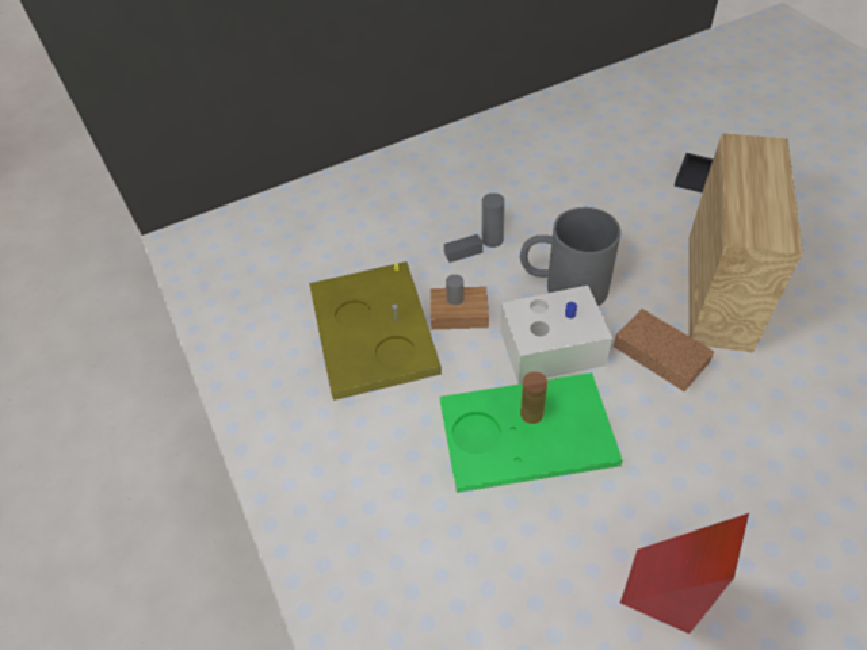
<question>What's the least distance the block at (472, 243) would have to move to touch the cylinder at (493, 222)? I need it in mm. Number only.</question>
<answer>6</answer>
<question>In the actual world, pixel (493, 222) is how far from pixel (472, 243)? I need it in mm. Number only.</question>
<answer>41</answer>
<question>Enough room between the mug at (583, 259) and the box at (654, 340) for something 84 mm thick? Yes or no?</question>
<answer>no</answer>
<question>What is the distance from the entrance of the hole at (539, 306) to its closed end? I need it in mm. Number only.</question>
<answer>11</answer>
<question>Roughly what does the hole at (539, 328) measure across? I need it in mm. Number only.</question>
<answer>22</answer>
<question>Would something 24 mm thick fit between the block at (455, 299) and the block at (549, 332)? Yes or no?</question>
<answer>no</answer>
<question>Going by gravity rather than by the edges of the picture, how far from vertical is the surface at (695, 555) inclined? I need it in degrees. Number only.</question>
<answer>24</answer>
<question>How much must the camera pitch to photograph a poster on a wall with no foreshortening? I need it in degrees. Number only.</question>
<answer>52</answer>
